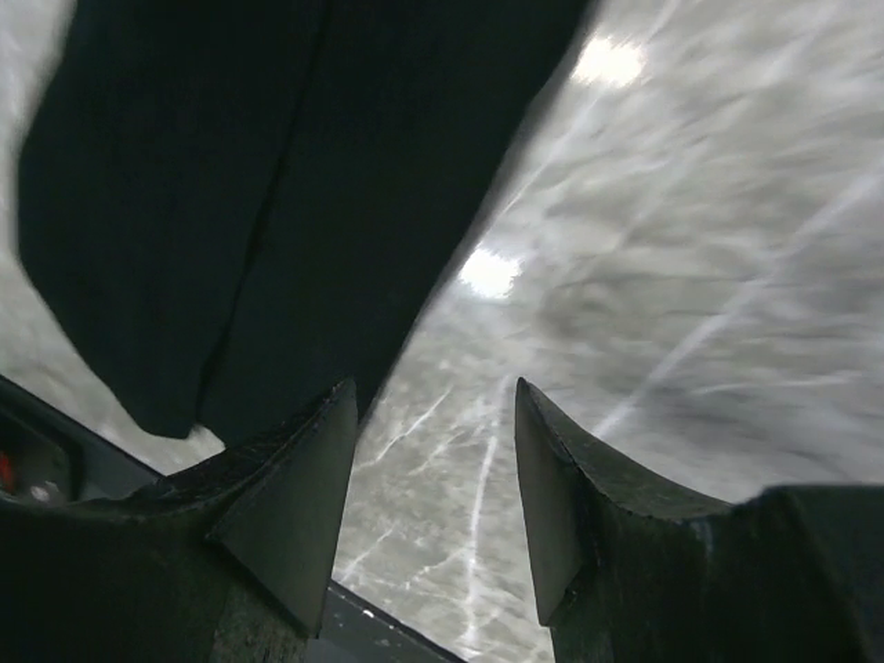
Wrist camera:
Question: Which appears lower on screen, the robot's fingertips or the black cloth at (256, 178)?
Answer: The robot's fingertips

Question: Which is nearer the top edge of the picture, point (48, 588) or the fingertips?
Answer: The fingertips

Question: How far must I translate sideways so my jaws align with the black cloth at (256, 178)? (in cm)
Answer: Left: 7.9 cm

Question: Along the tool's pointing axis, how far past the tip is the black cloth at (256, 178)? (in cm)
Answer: Around 11.3 cm

